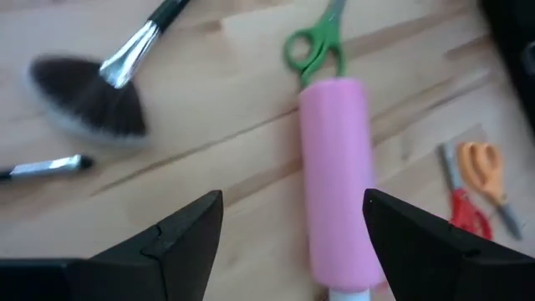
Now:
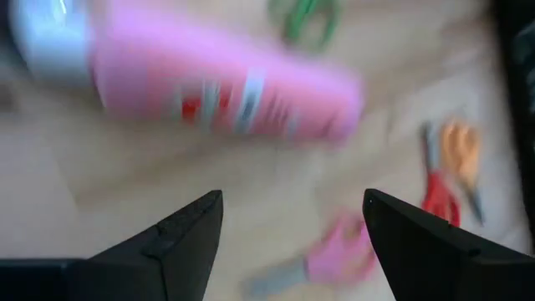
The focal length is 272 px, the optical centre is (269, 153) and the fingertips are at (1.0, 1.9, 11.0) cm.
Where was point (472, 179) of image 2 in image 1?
[500, 194]
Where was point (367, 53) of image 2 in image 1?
[375, 86]
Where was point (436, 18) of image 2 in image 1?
[439, 47]
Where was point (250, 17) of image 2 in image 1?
[267, 67]
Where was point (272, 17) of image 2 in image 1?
[288, 66]
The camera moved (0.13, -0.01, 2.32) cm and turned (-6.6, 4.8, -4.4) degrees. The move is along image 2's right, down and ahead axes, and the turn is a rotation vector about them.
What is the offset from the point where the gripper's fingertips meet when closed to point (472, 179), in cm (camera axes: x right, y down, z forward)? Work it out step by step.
Match in image 1: (500, 194)
Lens distortion: small
Corrected for the turn = (500, 194) rotated by (6.6, -4.8, 4.4) degrees = (458, 176)
Disparity in x = 458 - 472 = -14 px
Pixels from centre = 458 - 269 = 189 px
Depth = (focal length * move right - pixels from centre * move ahead) / disparity = (272 * 0.13 - 189 * 2.32) / (-14) = (35.36 - 438.48) / (-14) = -403.12 / (-14) = 28.8 cm
Right of the camera: about 21.8 cm
Down from the camera: about 2.8 cm
Offset = (right, down, depth) - fingertips = (21.8, 2.8, 28.8) - (1.0, 1.9, 11.0) = (20.8, 0.9, 17.8) cm
Between the fingers? no
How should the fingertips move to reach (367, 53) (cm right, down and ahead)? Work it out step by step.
Match in image 1: (375, 86)
Lens distortion: small, but there's too little parallax to triangulate reliably
Estimated depth: about 22.5 cm
Right of the camera = (x - centre x) * depth / focal length = (367 - 269) * 22.5 / 272 = 8.1 cm
Down from the camera = (y - centre y) * depth / focal length = (53 - 153) * 22.5 / 272 = -8.3 cm
Offset = (right, down, depth) - fingertips = (8.1, -8.3, 22.5) - (1.0, 1.9, 11.0) = (7.1, -10.2, 11.5) cm
Between the fingers? no
